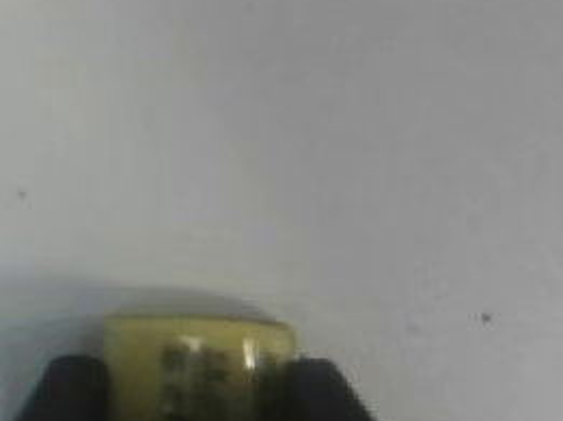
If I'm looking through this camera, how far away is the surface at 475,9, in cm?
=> 12.8 centimetres
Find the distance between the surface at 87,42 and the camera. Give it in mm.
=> 124 millimetres
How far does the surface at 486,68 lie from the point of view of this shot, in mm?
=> 129 millimetres
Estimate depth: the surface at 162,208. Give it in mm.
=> 125 millimetres
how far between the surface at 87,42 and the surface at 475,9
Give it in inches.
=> 1.8 inches
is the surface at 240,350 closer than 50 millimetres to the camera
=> No
